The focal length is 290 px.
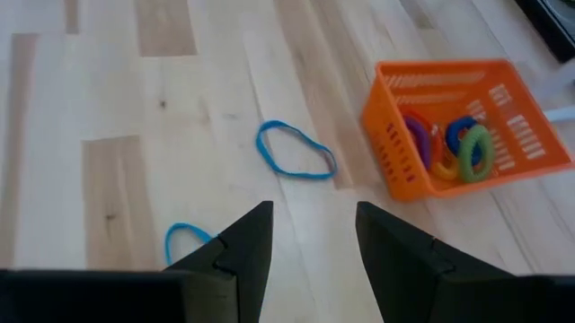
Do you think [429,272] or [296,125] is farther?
[296,125]

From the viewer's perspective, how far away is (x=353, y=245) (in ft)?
0.734

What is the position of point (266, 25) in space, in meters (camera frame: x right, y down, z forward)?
(-0.022, -0.140, 0.295)

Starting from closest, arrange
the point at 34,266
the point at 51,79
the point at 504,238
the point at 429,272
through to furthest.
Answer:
the point at 429,272
the point at 34,266
the point at 51,79
the point at 504,238

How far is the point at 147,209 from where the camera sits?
0.197m

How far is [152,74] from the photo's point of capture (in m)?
0.240

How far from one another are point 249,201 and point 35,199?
5.33 inches

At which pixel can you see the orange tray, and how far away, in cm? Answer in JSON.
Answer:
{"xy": [442, 81], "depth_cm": 26.6}

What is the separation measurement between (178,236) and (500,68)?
12.40 inches

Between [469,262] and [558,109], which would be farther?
[558,109]

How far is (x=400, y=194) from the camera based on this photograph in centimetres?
23.7

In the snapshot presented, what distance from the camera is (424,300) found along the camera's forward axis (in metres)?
0.062

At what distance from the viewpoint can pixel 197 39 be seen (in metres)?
0.266

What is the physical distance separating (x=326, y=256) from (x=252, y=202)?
2.65 inches

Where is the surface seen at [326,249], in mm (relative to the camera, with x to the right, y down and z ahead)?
(29, 64, 217)

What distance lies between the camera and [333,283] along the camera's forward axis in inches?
8.22

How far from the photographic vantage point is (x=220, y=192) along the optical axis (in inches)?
8.45

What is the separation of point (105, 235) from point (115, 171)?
4.4 centimetres
